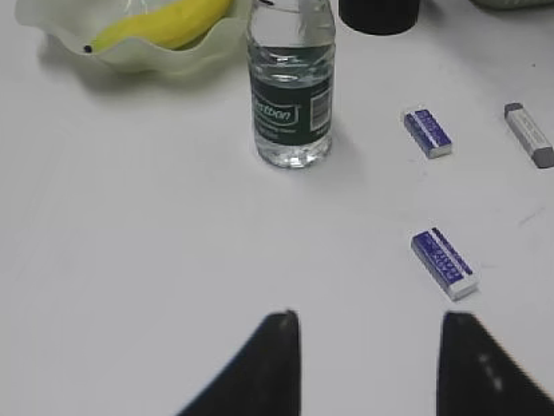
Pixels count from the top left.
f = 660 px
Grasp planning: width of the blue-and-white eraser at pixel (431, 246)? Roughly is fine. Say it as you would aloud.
two centimetres
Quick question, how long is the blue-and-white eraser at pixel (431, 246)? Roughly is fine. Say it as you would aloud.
five centimetres
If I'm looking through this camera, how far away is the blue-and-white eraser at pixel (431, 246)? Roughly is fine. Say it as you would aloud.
forty-three centimetres
